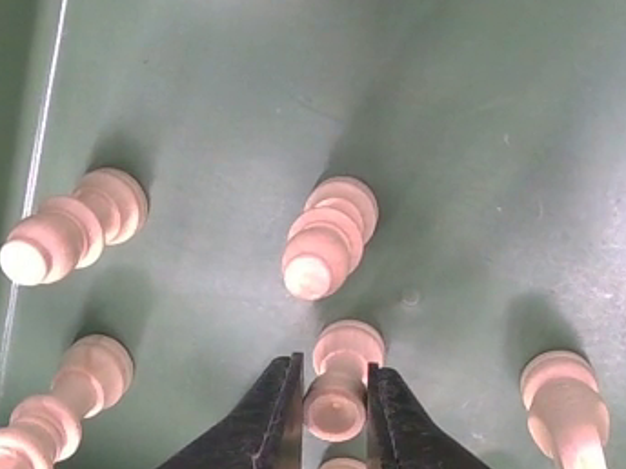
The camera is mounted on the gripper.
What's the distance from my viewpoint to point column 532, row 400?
6.1 in.
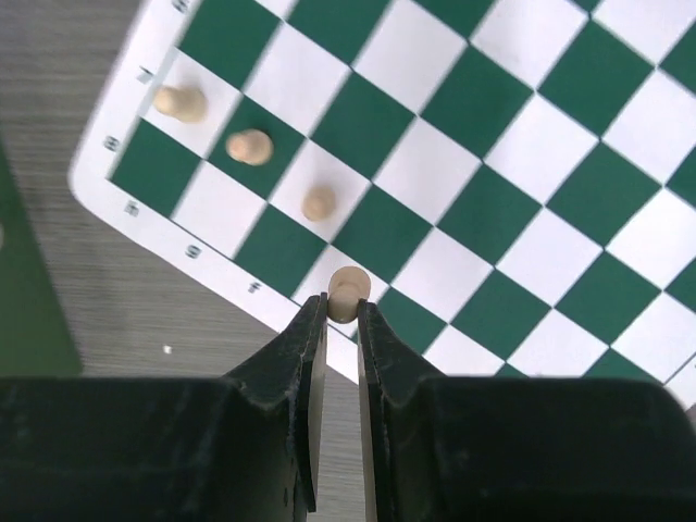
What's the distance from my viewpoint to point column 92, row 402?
1.3 in.
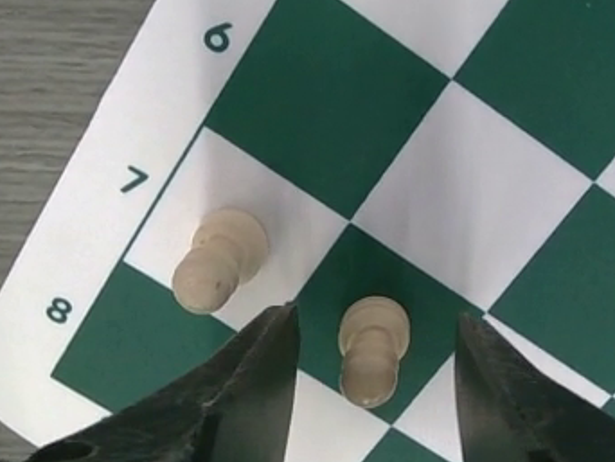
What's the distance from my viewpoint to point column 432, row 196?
5.8 in.
